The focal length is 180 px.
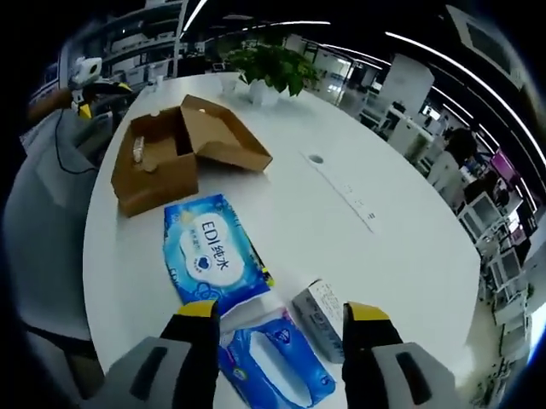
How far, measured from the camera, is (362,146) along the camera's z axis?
62.3cm

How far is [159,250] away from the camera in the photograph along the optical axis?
233 mm

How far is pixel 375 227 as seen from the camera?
0.36m

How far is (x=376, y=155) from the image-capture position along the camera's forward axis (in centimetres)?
61.5

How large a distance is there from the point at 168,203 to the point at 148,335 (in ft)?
0.76

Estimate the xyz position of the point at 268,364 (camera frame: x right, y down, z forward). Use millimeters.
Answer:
(-12, 139, 131)

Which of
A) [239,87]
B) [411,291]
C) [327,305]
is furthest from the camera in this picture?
[239,87]

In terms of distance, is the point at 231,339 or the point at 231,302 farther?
the point at 231,302

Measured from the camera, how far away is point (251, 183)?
35.9 cm

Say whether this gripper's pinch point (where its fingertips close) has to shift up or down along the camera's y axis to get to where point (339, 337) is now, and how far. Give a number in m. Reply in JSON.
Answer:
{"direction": "down", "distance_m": 0.074}

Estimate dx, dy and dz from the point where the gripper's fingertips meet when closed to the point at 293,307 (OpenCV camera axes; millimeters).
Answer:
(6, 68, 103)

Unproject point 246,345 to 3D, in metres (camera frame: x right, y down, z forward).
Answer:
(-0.034, 0.124, 0.143)

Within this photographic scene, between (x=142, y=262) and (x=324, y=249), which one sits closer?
(x=142, y=262)

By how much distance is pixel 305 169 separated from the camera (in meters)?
0.43

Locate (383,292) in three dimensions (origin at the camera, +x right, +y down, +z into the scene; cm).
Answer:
(18.4, 13.3, 26.8)

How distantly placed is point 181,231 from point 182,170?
10.4 cm

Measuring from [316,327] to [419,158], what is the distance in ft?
10.51

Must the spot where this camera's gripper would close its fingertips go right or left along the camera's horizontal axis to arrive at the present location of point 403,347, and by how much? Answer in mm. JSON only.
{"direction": "right", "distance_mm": 42}

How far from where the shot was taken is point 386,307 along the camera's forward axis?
251 millimetres

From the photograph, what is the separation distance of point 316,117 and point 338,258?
0.68 m

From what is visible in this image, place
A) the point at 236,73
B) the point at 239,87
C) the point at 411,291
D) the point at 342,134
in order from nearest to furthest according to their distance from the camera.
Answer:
the point at 411,291
the point at 342,134
the point at 239,87
the point at 236,73

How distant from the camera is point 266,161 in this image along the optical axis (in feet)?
1.14

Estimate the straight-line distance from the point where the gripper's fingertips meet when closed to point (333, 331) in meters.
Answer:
0.09

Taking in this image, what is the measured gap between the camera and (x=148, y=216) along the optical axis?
262 millimetres

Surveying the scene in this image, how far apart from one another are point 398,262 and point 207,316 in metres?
0.38

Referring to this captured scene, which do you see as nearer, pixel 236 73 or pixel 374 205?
pixel 374 205

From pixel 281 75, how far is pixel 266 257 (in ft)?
2.15
